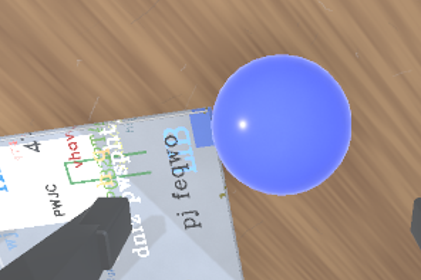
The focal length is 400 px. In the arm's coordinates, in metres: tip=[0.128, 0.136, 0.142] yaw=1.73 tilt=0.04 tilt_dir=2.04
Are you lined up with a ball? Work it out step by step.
Ball: pixel (282, 124)
Going straight down, the gripper lands at: (264, 132)
Error right in the image ≈ 0.007 m
Error up in the image ≈ 0.003 m
Image right, in the arm's axes = (cos(yaw), sin(yaw)) = (cos(1.73), sin(1.73)) = (-0.159, 0.987)
Image up, in the arm's axes = (-sin(yaw), cos(yaw)) = (-0.987, -0.159)
Move = error right × image right + error up × image up = 0.007 × (-0.159, 0.987) + 0.003 × (-0.987, -0.159) = (-0.004, 0.006) m
Goal = tip + move = (0.128, 0.136) + (-0.004, 0.006) = (0.124, 0.142) m
Distance to move = √((-0.004)² + 0.006²) = 0.007 m
Lined up (within 0.02 m)? 0.007 < 0.02, so yes
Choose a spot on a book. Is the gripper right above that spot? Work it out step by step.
Book: pixel (53, 181)
Going straight down, the gripper lands at: (264, 132)
Error right in the image ≈ -0.118 m
Error up in the image ≈ -0.049 m
Image right, in the arm's axes = (cos(yaw), sin(yaw)) = (cos(1.73), sin(1.73)) = (-0.159, 0.987)
Image up, in the arm's axes = (-sin(yaw), cos(yaw)) = (-0.987, -0.159)
Move = error right × image right + error up × image up = -0.118 × (-0.159, 0.987) + (-0.049) × (-0.987, -0.159) = (0.067, -0.109) m
Goal = tip + move = (0.128, 0.136) + (0.067, -0.109) = (0.195, 0.027) m
Distance to move = √(0.067² + (-0.109)²) = 0.128 m
Lined up (within 0.02 m)? 0.128 ≥ 0.02, so no
